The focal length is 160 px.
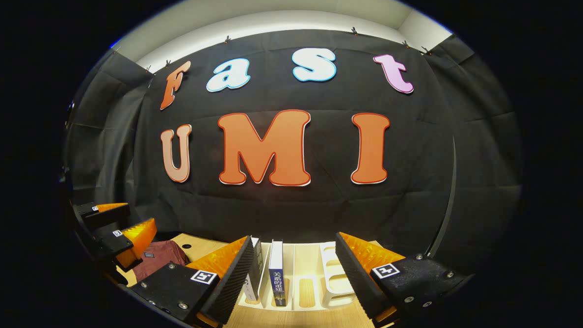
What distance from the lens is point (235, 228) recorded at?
0.629m

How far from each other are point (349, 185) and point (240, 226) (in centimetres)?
50.2

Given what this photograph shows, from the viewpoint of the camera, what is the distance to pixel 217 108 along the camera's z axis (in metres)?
0.563

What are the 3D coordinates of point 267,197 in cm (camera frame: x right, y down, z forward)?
(-8.9, 14.1, 57.7)

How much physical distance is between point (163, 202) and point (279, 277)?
0.833m

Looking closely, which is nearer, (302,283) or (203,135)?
(302,283)

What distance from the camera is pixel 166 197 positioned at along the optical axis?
2.160 ft

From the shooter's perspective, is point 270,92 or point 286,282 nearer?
point 286,282

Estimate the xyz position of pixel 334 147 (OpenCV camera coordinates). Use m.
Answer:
(0.150, -0.067, 0.534)

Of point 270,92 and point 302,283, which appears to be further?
point 270,92

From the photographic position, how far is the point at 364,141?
52.6 cm

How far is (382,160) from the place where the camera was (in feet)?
1.734

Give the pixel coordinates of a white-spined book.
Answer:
(252,276)

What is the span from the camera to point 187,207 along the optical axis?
0.639 meters

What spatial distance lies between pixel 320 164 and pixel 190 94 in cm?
71.2

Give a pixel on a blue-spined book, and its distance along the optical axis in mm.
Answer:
(277, 276), 247 mm

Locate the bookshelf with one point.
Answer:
(336,282)

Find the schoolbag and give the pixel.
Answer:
(162, 254)

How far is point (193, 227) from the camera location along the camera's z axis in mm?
657

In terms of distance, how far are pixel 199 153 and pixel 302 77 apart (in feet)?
1.800

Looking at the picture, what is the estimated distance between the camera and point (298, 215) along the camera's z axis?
1.938ft
